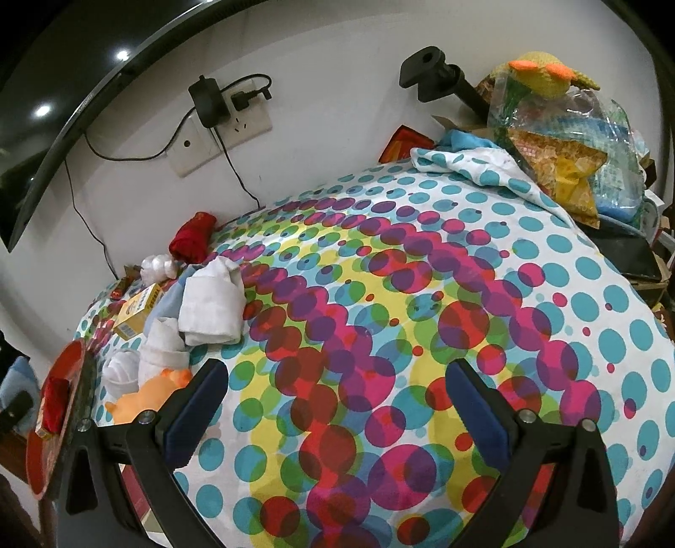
Operator: Estimate the camera's range to the polka-dot bedcover at (x=422, y=296).
Robot: Depth: 17.0 cm.
Operator: The point at (x=476, y=119) vs the point at (x=513, y=460): is the first one farther from the camera? Reply YES or NO.
Robot: YES
Operator: Can you tell how far the point at (x=282, y=311) is from the camera?
Robot: 20.8 cm or so.
Operator: Is distance camera to the point at (x=179, y=318) smaller than 10 cm? Reply YES or NO.
Robot: NO
